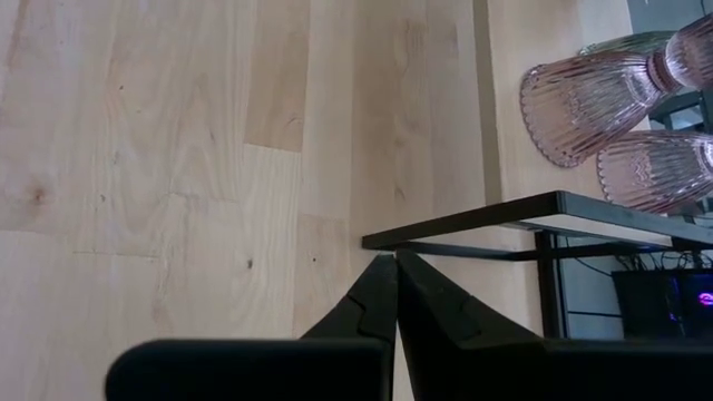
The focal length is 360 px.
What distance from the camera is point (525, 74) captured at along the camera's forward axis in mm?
235

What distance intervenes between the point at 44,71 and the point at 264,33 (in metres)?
0.159

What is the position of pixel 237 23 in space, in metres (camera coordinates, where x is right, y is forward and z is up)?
(-0.102, 0.302, 0.151)

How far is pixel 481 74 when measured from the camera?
221mm

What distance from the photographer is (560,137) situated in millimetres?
216

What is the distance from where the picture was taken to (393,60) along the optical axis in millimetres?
384

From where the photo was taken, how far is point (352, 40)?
361 mm

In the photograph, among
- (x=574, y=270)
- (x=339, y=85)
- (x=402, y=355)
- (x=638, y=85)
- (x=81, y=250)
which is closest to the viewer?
(x=638, y=85)

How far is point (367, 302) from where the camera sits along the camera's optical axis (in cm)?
7.1

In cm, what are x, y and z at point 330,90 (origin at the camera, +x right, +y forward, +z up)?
(-2.7, 33.5, 10.4)

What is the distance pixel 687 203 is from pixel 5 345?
0.412 metres

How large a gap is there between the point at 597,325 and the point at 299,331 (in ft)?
6.977

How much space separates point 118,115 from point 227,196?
89 mm

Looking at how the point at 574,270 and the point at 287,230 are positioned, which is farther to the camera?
the point at 574,270

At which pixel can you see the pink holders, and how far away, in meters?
(591, 94), 0.201 meters

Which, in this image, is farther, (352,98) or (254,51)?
(352,98)

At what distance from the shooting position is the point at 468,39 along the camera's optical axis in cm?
45.8

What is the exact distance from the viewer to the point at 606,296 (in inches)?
77.36
